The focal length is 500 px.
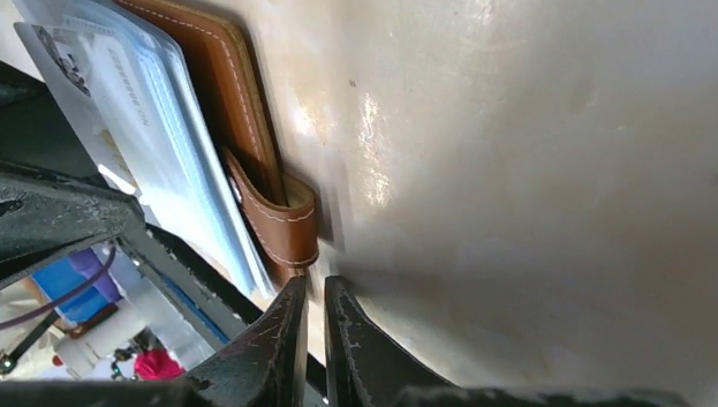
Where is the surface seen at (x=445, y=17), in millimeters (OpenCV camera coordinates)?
(12, -25, 68)

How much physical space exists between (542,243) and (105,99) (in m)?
0.14

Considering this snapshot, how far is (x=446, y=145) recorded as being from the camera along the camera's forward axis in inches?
3.23

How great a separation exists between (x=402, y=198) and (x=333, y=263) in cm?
5.0

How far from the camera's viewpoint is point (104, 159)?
0.621 ft

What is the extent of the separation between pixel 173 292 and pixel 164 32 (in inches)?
11.99

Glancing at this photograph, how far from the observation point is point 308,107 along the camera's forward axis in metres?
0.10

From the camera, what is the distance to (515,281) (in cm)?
8.9

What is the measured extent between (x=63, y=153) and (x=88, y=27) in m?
0.08

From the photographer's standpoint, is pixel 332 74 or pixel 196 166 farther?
pixel 196 166

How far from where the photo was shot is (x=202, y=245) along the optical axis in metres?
0.17

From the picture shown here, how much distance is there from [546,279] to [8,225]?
0.16 meters

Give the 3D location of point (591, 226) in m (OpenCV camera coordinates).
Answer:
(0.032, 0.003, 0.070)

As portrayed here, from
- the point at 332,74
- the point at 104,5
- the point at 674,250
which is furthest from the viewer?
the point at 104,5

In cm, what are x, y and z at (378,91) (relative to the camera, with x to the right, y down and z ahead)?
(0.3, -1.9, 8.6)

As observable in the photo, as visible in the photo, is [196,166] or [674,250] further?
[196,166]

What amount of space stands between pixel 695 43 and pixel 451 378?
0.10 metres

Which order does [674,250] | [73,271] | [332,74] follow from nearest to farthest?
[674,250], [332,74], [73,271]

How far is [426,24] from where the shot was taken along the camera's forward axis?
71 millimetres

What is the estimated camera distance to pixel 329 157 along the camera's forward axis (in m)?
0.11

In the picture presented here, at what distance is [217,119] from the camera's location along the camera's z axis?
124 mm

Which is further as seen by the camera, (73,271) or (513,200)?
(73,271)

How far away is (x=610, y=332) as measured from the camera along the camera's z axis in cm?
7.9
